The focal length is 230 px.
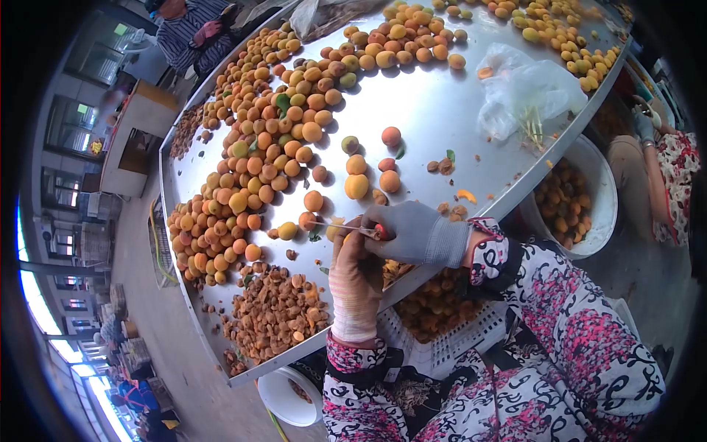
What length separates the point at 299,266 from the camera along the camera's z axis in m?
0.45

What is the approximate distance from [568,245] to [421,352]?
0.56m

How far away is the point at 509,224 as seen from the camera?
1.556 ft

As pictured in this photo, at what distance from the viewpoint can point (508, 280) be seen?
0.22 metres

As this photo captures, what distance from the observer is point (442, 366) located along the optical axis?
0.49 metres

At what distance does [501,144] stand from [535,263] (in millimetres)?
255

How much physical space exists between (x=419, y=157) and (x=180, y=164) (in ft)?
2.98

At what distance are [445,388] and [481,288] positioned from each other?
0.28m

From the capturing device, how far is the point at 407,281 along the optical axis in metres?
0.34

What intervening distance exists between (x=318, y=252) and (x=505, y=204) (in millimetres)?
345

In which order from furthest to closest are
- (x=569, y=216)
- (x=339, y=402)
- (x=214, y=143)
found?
(x=214, y=143)
(x=569, y=216)
(x=339, y=402)

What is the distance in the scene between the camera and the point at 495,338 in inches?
16.79

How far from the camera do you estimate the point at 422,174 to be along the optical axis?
39.3 centimetres

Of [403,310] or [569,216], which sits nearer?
[569,216]

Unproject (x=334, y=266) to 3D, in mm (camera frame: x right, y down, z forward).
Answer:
(-35, 50, 279)

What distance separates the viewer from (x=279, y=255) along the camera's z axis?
1.554ft

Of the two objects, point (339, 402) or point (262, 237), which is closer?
point (339, 402)

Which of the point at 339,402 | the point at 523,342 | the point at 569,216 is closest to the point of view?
the point at 339,402

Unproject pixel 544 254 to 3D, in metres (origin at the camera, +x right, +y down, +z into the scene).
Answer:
(0.224, 0.035, 0.211)

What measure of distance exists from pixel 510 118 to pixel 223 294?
2.668ft

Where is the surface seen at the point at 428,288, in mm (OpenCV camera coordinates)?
(209, 201, 688)

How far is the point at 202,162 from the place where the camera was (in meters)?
0.62
